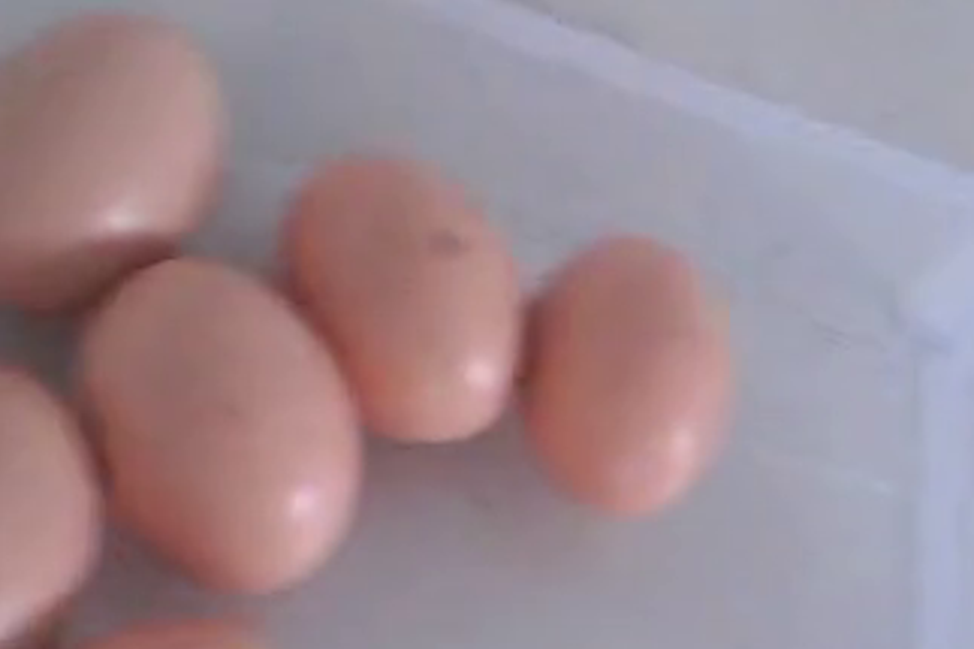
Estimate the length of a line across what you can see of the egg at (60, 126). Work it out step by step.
True span ~ 4.0 cm
Endpoints: (17, 51), (141, 266)
Span in the image = sqrt((141 - 17)**2 + (266 - 51)**2) = 248 px
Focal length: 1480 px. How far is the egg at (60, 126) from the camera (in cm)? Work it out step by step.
Distance = focal length * true span / span in the image = 1480 * 4.0 / 248 = 23.9 cm
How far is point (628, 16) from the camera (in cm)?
37.2
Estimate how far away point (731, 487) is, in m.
0.34
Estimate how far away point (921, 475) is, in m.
0.36
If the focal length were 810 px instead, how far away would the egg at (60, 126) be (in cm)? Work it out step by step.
Distance = focal length * true span / span in the image = 810 * 4.0 / 248 = 13.1 cm
